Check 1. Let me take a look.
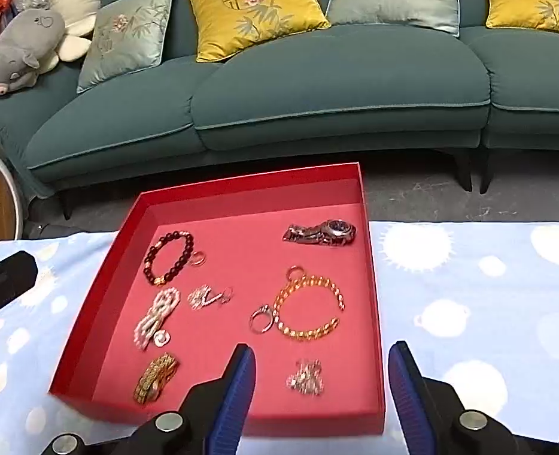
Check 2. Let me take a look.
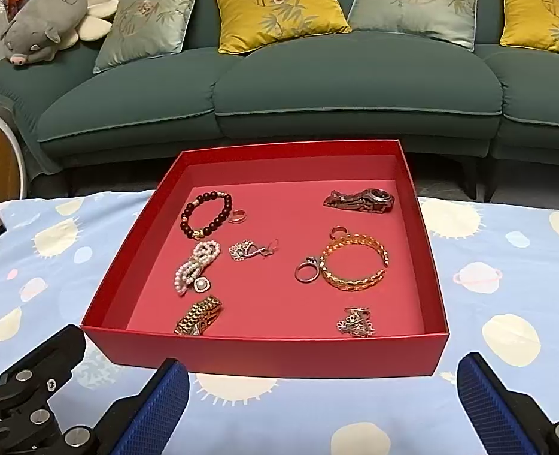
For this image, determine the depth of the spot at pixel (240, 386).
About 22.9 centimetres.
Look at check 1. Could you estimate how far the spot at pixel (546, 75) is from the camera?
Estimated at 62.4 centimetres.
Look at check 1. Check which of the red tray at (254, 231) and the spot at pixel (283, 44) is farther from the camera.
I'd go with the spot at pixel (283, 44).
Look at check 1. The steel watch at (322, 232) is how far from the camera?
The steel watch at (322, 232) sits about 33.1 centimetres away.
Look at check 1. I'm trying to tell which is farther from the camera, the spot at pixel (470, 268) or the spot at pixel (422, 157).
The spot at pixel (422, 157) is the farther one.
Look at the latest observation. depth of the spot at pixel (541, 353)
Its depth is about 20.2 centimetres.
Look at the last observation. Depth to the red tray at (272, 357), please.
Estimated at 21.1 centimetres.
